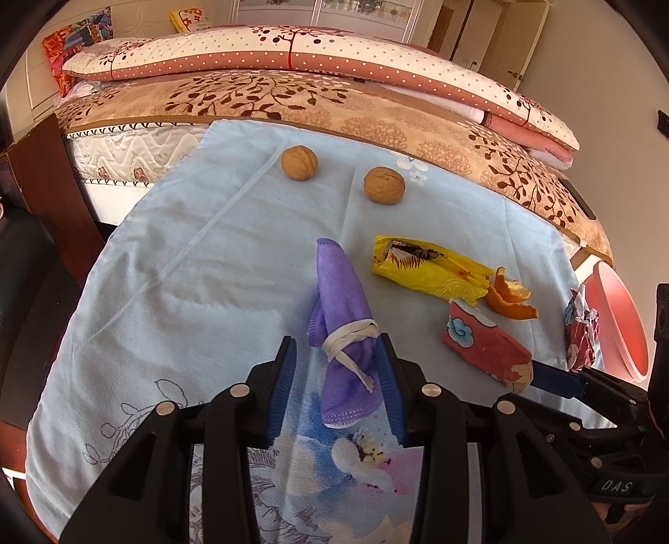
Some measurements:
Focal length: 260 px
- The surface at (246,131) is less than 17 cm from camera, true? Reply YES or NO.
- NO
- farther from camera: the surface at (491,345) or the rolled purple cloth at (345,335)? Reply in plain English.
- I think the surface at (491,345).
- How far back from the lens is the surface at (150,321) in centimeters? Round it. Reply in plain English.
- Somewhere near 13 cm.
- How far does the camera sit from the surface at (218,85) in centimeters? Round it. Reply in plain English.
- Roughly 37 cm.
